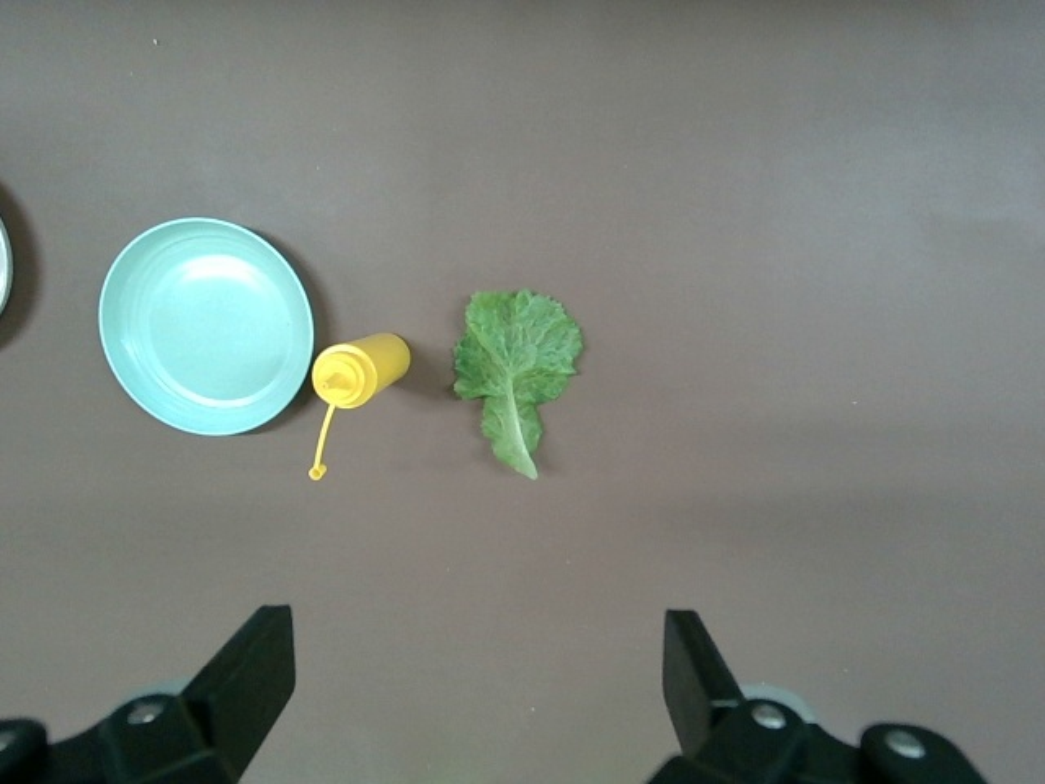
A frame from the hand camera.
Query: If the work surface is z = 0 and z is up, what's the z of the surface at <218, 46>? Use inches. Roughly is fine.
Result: 0 inches
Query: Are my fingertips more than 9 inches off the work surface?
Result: yes
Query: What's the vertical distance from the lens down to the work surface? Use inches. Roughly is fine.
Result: 23 inches
